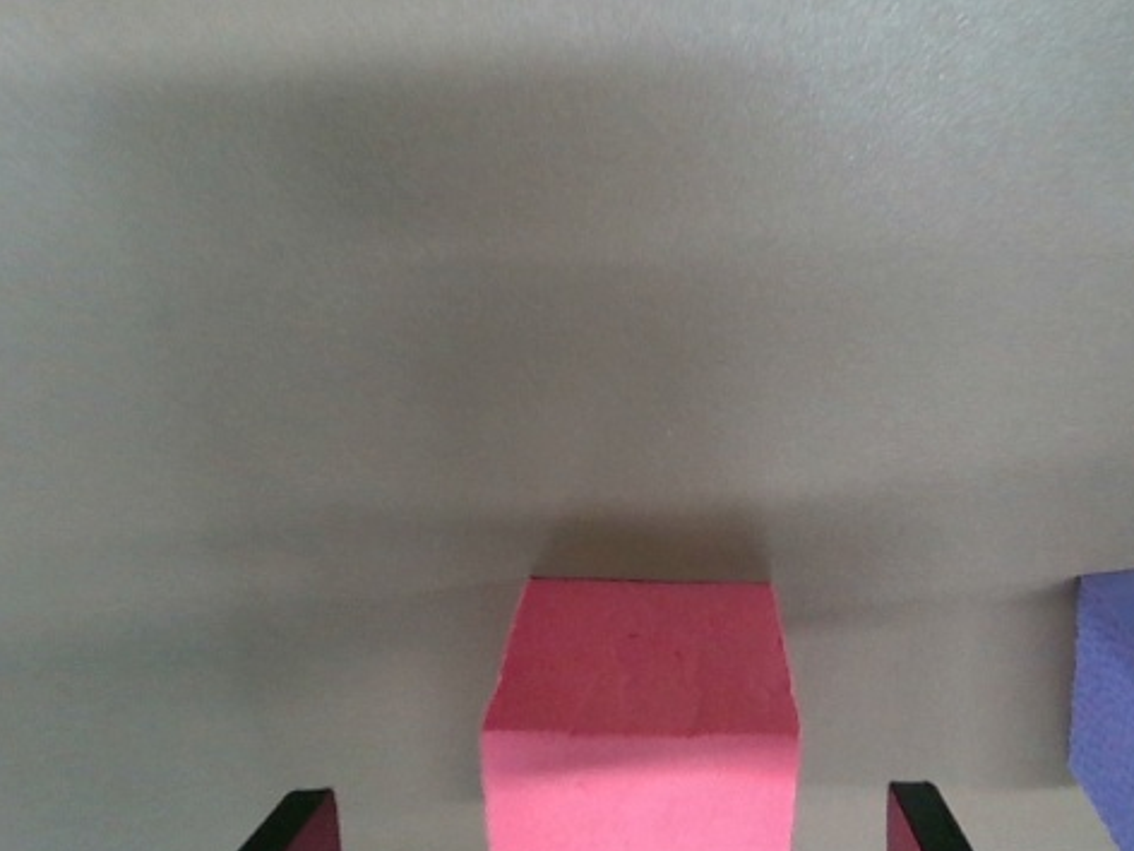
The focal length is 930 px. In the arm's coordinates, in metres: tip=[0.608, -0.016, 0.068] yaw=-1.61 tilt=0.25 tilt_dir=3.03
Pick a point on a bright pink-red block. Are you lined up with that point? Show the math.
Bright pink-red block: at (640, 724)
Going straight down, the gripper lands at: (619, 749)
Gap right in the picture ≈ 0.004 m
Gap up in the picture ≈ 0.002 m
Picture right, in the arm's axes = (cos(yaw), sin(yaw)) = (cos(-1.61), sin(-1.61)) = (-0.039, -0.999)
Picture up, in the arm's axes = (-sin(yaw), cos(yaw)) = (0.999, -0.039)
Move = gap right × picture right + gap up × picture up = 0.004 × (-0.039, -0.999) + 0.002 × (0.999, -0.039) = (0.002, -0.004) m
Target = tip + move = (0.608, -0.016) + (0.002, -0.004) = (0.610, -0.020) m
Distance to move = √(0.002² + (-0.004)²) = 0.004 m
Lined up (within 0.02 m)? 0.004 < 0.02, so yes
